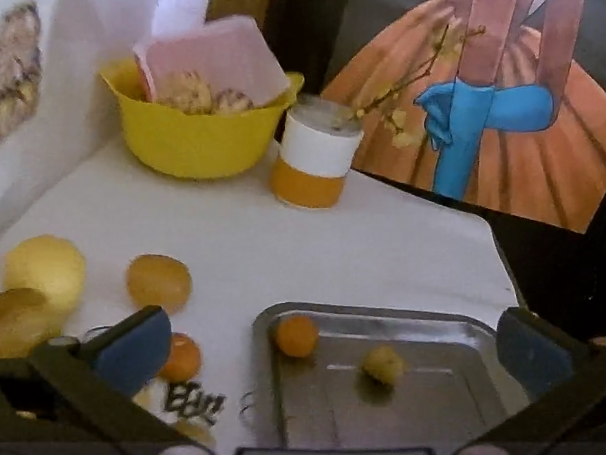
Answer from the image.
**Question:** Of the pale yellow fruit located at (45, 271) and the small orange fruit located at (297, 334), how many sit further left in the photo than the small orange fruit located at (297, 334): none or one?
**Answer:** one

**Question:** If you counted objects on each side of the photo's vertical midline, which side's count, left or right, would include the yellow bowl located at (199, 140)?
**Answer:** left

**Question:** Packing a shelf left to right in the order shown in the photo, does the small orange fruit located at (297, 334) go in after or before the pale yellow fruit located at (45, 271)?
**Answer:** after

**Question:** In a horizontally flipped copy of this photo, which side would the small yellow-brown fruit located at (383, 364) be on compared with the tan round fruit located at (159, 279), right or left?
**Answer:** left

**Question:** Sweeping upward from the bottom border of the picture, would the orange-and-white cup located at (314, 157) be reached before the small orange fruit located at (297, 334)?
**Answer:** no

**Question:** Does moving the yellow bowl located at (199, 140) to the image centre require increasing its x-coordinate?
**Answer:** yes

